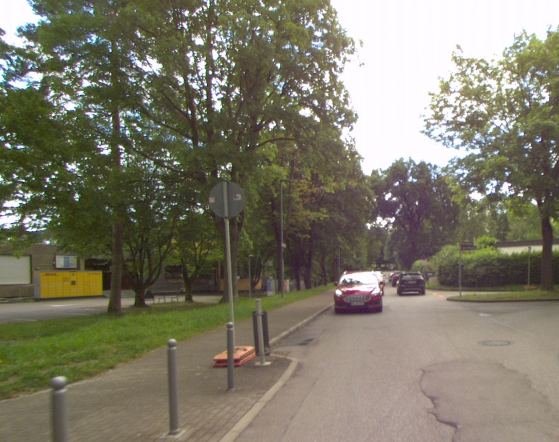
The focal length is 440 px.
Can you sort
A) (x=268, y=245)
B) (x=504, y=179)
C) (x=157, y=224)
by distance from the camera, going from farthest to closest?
(x=268, y=245), (x=157, y=224), (x=504, y=179)

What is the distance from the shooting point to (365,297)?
16.1 m

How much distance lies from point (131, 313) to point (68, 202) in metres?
11.3

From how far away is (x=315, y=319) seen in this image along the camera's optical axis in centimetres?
1527

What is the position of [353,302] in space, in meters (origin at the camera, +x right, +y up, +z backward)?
(2.83, -2.98, -16.04)

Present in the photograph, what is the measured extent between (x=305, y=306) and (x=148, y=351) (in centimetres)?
1154

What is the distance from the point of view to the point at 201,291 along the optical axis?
48.8 m

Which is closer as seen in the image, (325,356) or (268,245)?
(325,356)

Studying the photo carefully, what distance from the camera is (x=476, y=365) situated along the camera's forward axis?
23.1ft

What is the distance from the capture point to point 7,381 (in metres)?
7.73

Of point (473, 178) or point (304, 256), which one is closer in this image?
point (473, 178)

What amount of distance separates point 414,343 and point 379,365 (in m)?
2.83

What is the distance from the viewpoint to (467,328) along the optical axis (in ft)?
38.4

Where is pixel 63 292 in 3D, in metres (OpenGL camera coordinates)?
(-14.76, -5.49, -36.86)

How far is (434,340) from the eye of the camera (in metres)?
10.1

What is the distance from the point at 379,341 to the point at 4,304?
3141 cm

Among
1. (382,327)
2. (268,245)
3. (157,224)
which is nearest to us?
(382,327)

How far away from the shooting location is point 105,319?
2351cm

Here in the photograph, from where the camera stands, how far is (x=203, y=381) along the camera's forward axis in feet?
23.1

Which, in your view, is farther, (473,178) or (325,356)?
(473,178)

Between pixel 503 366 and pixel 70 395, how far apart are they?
22.1 ft

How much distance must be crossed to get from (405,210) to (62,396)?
62.3 metres

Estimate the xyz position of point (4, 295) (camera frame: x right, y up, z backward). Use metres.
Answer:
(-18.19, -5.52, -36.59)
